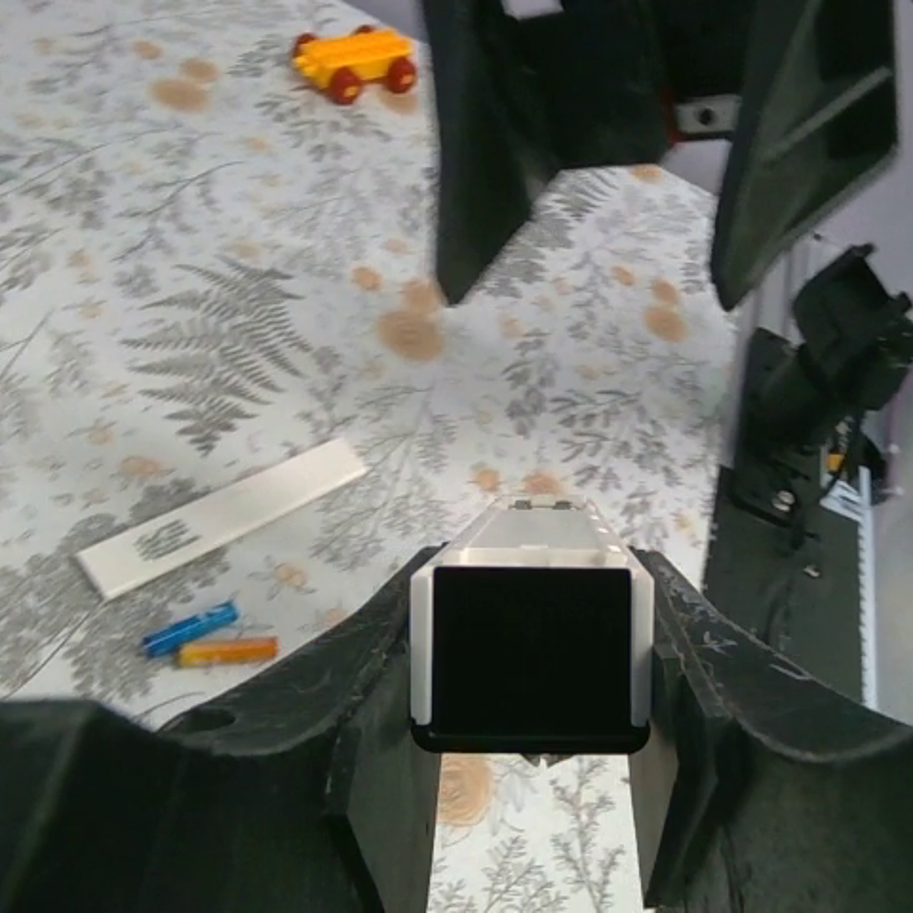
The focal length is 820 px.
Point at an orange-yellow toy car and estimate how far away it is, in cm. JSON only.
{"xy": [362, 58], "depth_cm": 67.3}
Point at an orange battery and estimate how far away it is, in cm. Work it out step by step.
Position in the image: (255, 647)
Opposite edges: (177, 655), (275, 648)
Apparent span = sqrt((275 - 177)^2 + (655 - 648)^2) = 98 px
Real span: about 4.3 cm
Depth = focal length * real span / apparent span = 820 * 4.3 / 98 = 36.0 cm
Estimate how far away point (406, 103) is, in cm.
70.9
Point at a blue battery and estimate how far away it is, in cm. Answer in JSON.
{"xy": [183, 632], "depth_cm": 37.4}
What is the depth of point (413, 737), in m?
0.095
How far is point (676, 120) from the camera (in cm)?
25.2
